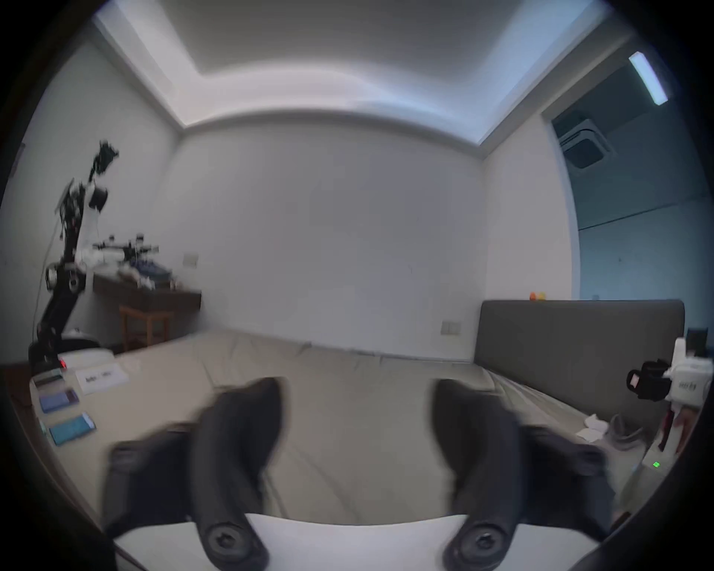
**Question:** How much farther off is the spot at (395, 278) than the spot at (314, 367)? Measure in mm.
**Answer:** roughly 460 mm

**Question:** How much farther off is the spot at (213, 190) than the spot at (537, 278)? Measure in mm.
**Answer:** roughly 477 mm

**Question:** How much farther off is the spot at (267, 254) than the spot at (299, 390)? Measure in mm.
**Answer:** roughly 701 mm

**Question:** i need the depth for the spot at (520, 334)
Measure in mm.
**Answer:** roughly 1020 mm

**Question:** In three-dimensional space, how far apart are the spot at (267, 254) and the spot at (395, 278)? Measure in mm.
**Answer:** roughly 967 mm

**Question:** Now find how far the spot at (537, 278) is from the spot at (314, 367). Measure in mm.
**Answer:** roughly 1428 mm

